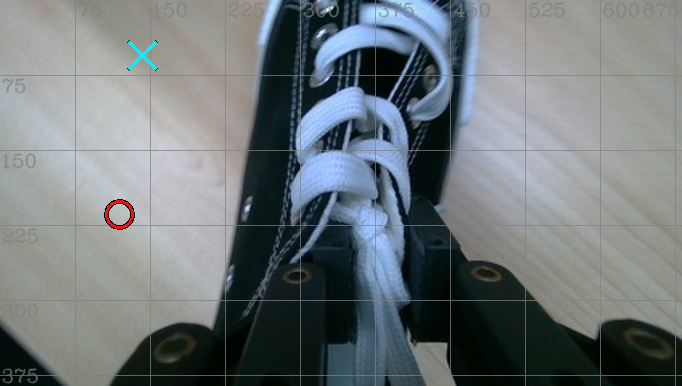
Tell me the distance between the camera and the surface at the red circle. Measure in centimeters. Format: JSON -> {"answer_cm": 16.7}
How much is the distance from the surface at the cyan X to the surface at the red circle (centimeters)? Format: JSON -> {"answer_cm": 7.9}
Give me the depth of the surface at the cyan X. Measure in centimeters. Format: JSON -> {"answer_cm": 17.1}
